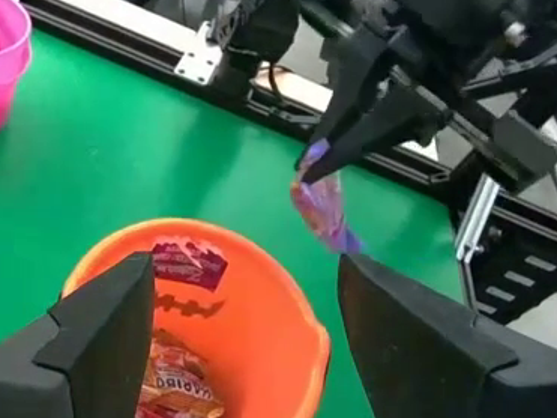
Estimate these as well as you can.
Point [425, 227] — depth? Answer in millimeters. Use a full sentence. The range from the camera to point [425, 227] is 699 millimeters.
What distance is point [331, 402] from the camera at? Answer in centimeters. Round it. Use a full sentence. The z-distance from the camera to point [331, 402] is 46 centimeters.
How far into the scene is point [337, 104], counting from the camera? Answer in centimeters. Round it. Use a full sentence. The depth of point [337, 104] is 29 centimeters.
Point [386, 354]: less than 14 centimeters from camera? Yep
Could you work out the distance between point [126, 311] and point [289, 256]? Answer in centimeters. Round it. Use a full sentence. The segment joining point [126, 311] and point [289, 256] has a length of 48 centimeters.
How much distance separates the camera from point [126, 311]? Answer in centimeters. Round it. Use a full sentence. Point [126, 311] appears at a camera distance of 8 centimeters.
